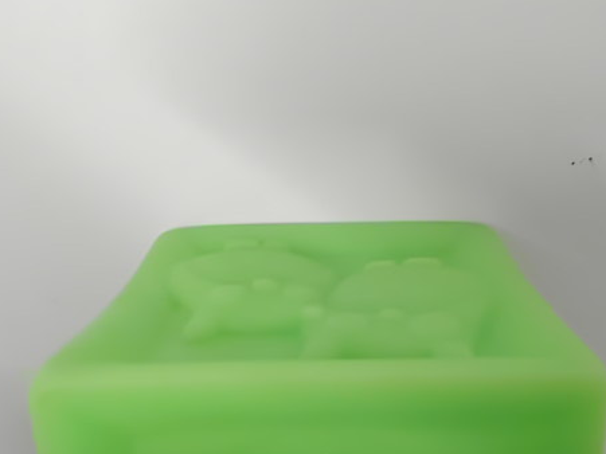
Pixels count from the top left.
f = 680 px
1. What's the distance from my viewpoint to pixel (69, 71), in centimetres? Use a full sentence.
From the lens, pixel (69, 71) is about 10.3 cm away.
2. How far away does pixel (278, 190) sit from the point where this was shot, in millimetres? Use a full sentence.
The depth of pixel (278, 190) is 106 mm.
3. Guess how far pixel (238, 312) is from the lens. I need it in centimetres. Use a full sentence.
The estimated depth of pixel (238, 312) from the camera is 8.6 cm.
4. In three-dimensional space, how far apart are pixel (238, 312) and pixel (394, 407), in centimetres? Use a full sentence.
The distance of pixel (238, 312) from pixel (394, 407) is about 2.5 cm.
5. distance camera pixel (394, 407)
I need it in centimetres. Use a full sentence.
Seen from the camera, pixel (394, 407) lies at a depth of 7.1 cm.
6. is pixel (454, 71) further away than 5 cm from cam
yes
